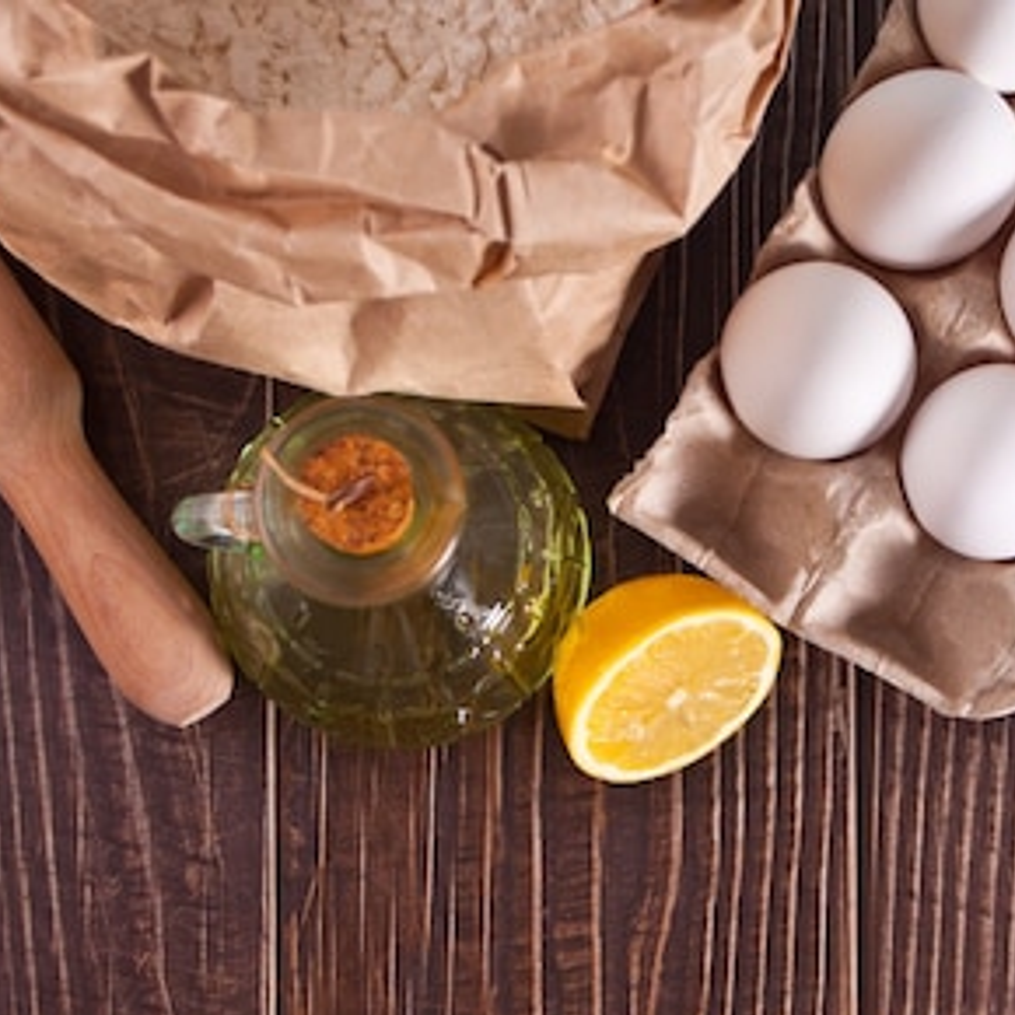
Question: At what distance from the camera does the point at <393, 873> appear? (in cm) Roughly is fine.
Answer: 80cm

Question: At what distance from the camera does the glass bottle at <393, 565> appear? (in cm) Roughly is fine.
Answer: 74cm

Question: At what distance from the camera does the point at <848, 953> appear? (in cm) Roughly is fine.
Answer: 80cm

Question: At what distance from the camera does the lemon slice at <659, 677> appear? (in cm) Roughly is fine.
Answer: 76cm

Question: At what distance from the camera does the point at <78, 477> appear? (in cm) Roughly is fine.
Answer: 78cm

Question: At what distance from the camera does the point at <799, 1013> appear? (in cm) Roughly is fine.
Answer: 80cm

